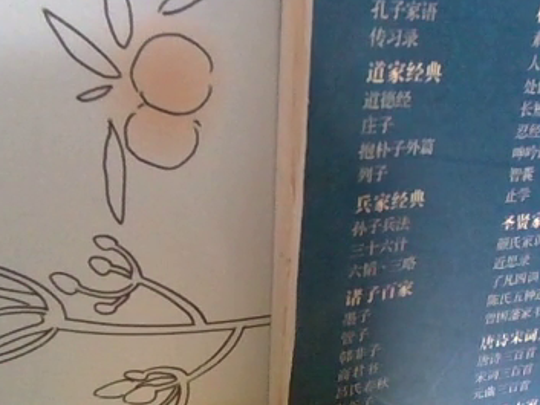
camera to the spot at <118, 266> distance pls
[A] 8 centimeters
[B] 18 centimeters
-> [A] 8 centimeters
Can you measure the spot at <118, 266> to the spot at <250, 288>? Roughly is fine.
-> 2 centimeters
How far is the spot at <164, 239> from where the picture was taken?
[A] 4 centimeters
[B] 8 centimeters
-> [B] 8 centimeters
